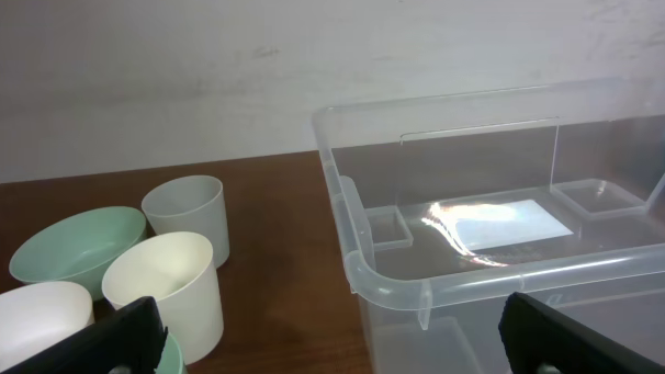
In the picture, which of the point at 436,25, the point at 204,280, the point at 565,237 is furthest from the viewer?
the point at 436,25

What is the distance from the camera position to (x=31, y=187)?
0.583 meters

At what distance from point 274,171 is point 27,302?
33.9 centimetres

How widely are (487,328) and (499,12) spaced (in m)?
0.528

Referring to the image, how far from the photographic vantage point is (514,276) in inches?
5.94

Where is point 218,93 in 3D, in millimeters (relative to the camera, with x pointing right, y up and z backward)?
(-179, 147, -563)

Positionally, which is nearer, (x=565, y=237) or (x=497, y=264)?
(x=497, y=264)

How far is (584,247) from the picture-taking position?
1.165 ft

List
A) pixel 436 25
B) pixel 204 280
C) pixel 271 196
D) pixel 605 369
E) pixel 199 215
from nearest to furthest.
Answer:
pixel 605 369 < pixel 204 280 < pixel 199 215 < pixel 271 196 < pixel 436 25

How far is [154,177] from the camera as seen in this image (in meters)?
0.580

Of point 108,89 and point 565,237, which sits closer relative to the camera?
point 565,237

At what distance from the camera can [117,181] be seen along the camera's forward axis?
577 millimetres

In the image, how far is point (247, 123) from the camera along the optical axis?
590 mm

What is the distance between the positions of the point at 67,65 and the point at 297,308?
50.5 cm

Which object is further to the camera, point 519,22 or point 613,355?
point 519,22

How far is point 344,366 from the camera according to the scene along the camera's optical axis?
0.877ft

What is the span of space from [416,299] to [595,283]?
0.313 feet

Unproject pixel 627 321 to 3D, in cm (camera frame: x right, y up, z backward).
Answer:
(17.2, -7.9, -20.4)

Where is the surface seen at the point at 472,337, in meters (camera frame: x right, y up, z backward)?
(0.076, -0.082, -0.192)

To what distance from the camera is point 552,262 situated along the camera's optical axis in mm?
157

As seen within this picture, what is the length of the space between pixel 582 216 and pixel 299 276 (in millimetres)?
324

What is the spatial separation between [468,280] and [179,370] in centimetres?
15.3

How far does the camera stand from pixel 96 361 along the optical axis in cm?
7.0
